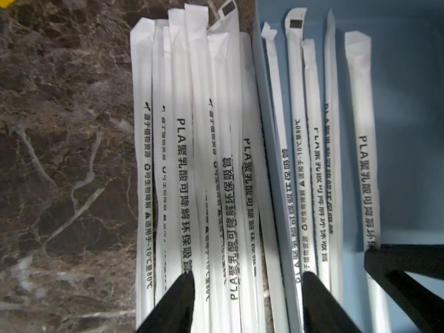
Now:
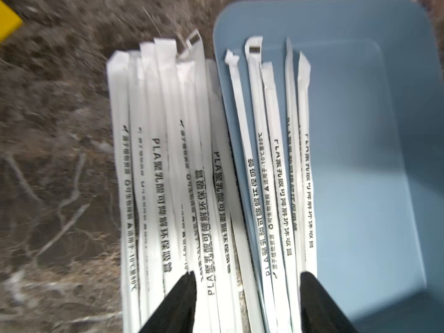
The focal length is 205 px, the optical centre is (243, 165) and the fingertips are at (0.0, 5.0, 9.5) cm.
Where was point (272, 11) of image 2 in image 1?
out of view
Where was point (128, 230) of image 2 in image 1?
[146, 221]
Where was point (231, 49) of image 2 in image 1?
[269, 22]
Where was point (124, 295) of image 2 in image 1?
[138, 291]
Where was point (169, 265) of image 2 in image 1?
[190, 263]
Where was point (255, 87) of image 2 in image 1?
[294, 66]
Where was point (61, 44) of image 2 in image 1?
[80, 8]
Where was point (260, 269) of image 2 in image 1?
[290, 275]
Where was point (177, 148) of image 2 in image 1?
[204, 131]
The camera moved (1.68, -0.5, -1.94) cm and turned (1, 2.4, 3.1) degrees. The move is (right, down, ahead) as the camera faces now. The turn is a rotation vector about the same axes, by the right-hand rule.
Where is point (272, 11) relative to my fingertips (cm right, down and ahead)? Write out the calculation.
Same point in image 1: out of view, so can't triangulate
Estimated depth ≈ 15.0 cm
Right of the camera ≈ 2.2 cm
Down from the camera ≈ -10.6 cm
Offset = (right, down, depth) − fingertips = (2.2, -10.6, 15.0) − (0.0, 5.0, 9.5) = (2.2, -15.6, 5.5) cm
Would closing now pinch that exact spot? no
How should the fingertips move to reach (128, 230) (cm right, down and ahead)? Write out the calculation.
Same point in image 1: (146, 221)
Lens distortion: small
Corrected for the turn = (146, 221) rotated by (-1, -2.4, -3.1) degrees = (138, 232)
Shift in x = 138 − 128 = 10 px
Pixels from centre = 138 − 243 = -105 px
Depth = (focal length × move right − pixels from centre × move ahead) / shift = (205 × 1.68 − (-105) × (-1.94)) / 10 = (344.4 − 203.7) / 10 = 140.7 / 10 = 14.1 cm
Right of the camera ≈ -8.0 cm
Down from the camera ≈ 4.2 cm
Offset = (right, down, depth) − fingertips = (-8.0, 4.2, 14.1) − (0.0, 5.0, 9.5) = (-8.0, -0.8, 4.6) cm
Would closing now pinch that exact spot? no
